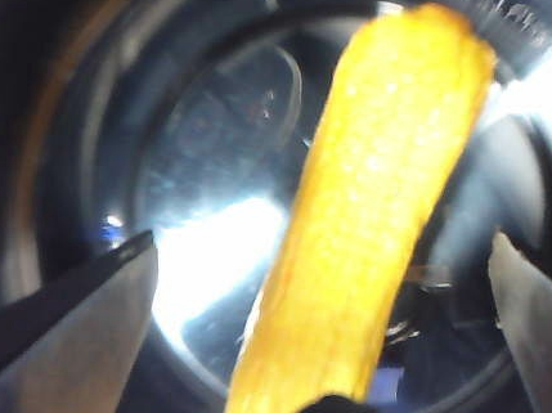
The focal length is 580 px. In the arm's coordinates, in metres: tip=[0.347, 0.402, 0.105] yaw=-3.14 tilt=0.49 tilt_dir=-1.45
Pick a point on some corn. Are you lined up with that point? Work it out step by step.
Corn: pixel (375, 212)
Spot straight below the gripper: (325, 245)
Error right in the picture ≈ 0.012 m
Error up in the picture ≈ 0.007 m
Picture right, in the arm's axes = (cos(yaw), sin(yaw)) = (cos(-3.14), sin(-3.14)) = (-1.000, -0.002)
Picture up, in the arm's axes = (-sin(yaw), cos(yaw)) = (0.002, -1.000)
Move = error right · picture right + error up · picture up = 0.012 · (-1.000, -0.002) + 0.007 · (0.002, -1.000) = (-0.012, -0.007) m
Target = tip + move = (0.347, 0.402) + (-0.012, -0.007) = (0.335, 0.395) m
Distance to move = √((-0.012)² + (-0.007)²) = 0.014 m
Lined up (within 0.02 m)? 0.014 < 0.02, so yes
